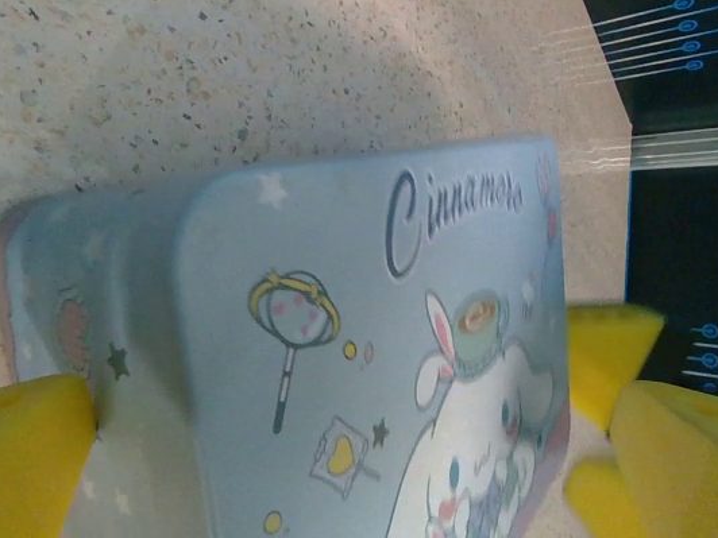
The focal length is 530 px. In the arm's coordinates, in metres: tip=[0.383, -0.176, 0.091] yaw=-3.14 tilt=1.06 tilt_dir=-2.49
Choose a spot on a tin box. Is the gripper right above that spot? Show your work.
Tin box: pixel (358, 336)
Going straight down, the gripper lands at: (340, 404)
Error right in the image ≈ 0.005 m
Error up in the image ≈ 0.012 m
Image right, in the arm's axes = (cos(yaw), sin(yaw)) = (cos(-3.14), sin(-3.14)) = (-1.000, -0.002)
Image up, in the arm's axes = (-sin(yaw), cos(yaw)) = (0.002, -1.000)
Move = error right * image right + error up * image up = 0.005 * (-1.000, -0.002) + 0.012 * (0.002, -1.000) = (-0.005, -0.012) m
Target = tip + move = (0.383, -0.176) + (-0.005, -0.012) = (0.378, -0.188) m
Length of the move = sqrt((-0.005)^2 + (-0.012)^2) = 0.013 m
Lined up (within 0.02 m)? 0.013 < 0.02, so yes
